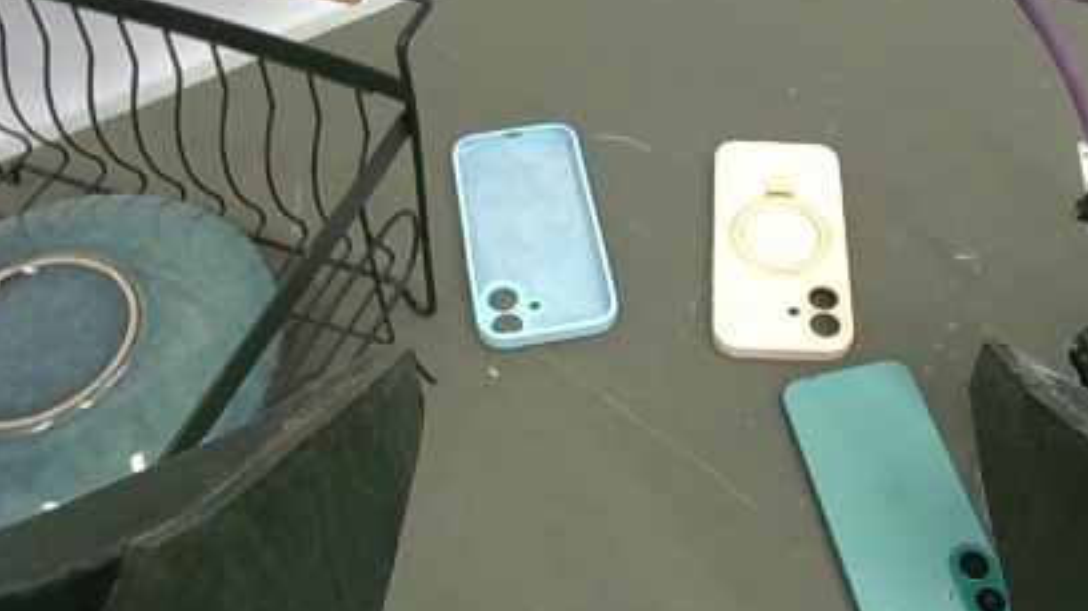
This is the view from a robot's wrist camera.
Could you tell me the width of the light blue rectangular silicone case at (526,204)? No need to be exact. Don't use digits. Eight centimetres
Find the distance between the teal phone at (905,529) and the light blue rectangular silicone case at (526,204). No need to be exact. Don't use digits. Twenty-eight centimetres
The teal phone at (905,529) and the light blue rectangular silicone case at (526,204): which is further from the camera? The light blue rectangular silicone case
